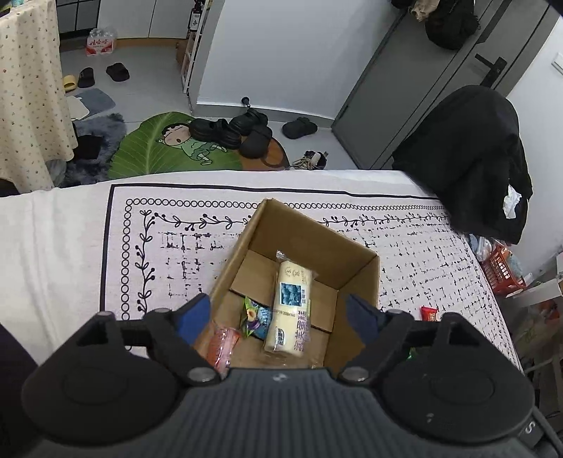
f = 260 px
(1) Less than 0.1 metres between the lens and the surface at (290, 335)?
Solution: No.
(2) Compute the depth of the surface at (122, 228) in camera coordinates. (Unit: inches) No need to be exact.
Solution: 11
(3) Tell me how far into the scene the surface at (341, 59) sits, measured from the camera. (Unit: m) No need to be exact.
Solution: 1.14
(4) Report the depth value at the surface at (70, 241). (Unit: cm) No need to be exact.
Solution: 25
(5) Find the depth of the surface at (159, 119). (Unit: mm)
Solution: 1058
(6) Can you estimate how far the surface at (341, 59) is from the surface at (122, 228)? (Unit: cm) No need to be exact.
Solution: 137
